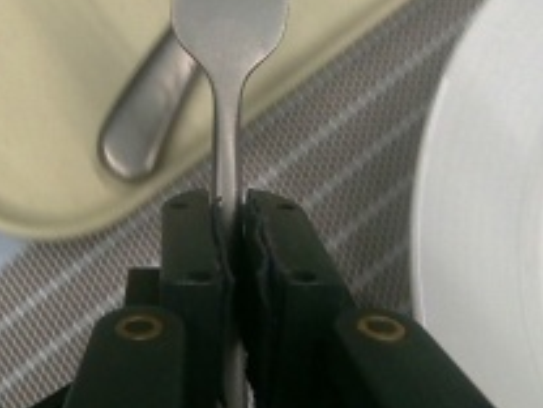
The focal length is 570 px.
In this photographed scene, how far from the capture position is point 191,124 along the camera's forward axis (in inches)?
6.18

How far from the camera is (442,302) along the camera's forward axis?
12.7 cm

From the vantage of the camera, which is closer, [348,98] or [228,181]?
[228,181]

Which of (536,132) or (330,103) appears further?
(330,103)

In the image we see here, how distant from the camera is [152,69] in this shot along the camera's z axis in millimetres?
155

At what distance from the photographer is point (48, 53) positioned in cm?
15.4

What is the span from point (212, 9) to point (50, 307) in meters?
0.087

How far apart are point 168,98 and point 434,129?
0.068 metres

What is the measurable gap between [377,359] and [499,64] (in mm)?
100

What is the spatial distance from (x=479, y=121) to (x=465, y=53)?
0.052 feet

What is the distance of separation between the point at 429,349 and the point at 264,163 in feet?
0.323

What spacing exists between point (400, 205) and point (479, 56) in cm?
4.5

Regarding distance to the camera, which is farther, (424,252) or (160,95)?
(160,95)

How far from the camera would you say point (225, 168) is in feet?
0.318

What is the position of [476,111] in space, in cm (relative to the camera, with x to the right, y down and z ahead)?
(4.6, -2.1, 13.9)

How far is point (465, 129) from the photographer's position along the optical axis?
0.137 m

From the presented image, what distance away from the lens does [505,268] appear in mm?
138

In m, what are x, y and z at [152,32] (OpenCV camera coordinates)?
(-0.034, -0.049, 0.161)

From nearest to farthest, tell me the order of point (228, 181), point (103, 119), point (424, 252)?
point (228, 181), point (424, 252), point (103, 119)

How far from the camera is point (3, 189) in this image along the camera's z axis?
14.3 cm

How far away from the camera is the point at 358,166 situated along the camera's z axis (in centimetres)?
16.7

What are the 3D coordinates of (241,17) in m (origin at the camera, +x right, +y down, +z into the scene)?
(-0.006, -0.033, 0.101)

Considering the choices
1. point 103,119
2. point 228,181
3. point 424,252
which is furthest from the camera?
point 103,119
